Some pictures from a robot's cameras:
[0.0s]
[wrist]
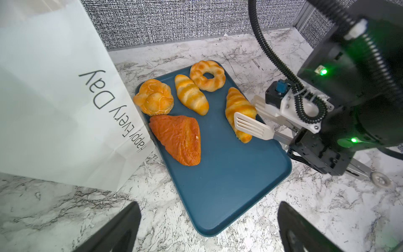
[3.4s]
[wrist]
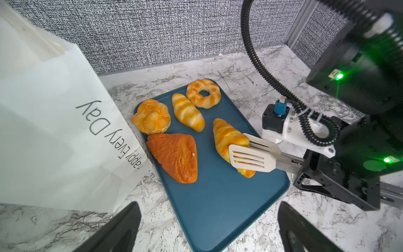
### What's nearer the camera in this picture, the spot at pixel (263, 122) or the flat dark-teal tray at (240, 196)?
the spot at pixel (263, 122)

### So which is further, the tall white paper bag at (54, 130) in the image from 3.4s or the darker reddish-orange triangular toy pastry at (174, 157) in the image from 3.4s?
the darker reddish-orange triangular toy pastry

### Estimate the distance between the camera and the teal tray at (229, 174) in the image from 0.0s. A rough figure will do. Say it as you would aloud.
thirty-two centimetres

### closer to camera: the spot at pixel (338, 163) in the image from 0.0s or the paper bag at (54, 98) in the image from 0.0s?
the paper bag at (54, 98) in the image from 0.0s

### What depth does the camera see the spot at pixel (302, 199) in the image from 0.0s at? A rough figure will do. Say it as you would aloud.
thirty-three centimetres

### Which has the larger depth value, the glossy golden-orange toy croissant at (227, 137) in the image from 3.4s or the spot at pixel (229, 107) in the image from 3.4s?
the spot at pixel (229, 107) in the image from 3.4s

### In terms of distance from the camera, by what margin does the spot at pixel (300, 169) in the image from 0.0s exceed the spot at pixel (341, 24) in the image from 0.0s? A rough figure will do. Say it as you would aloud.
twenty-five centimetres

